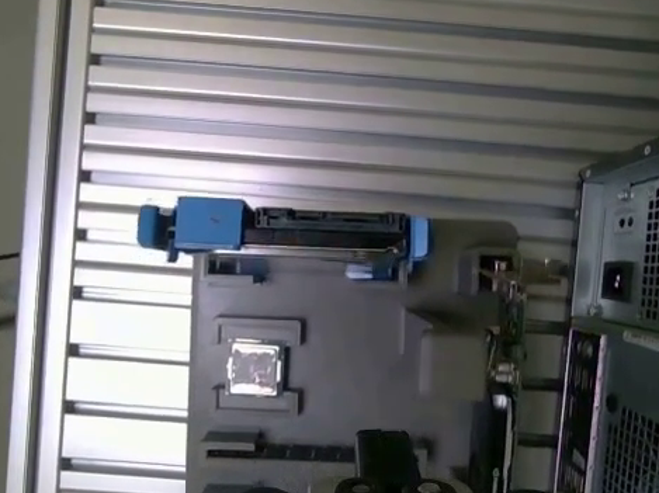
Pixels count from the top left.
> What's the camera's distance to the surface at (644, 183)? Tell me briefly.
Maybe 32.0 centimeters.
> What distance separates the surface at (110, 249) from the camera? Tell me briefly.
Roughly 38.2 centimeters from the viewpoint.
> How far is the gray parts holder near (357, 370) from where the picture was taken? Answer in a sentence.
That's 36.8 centimeters.
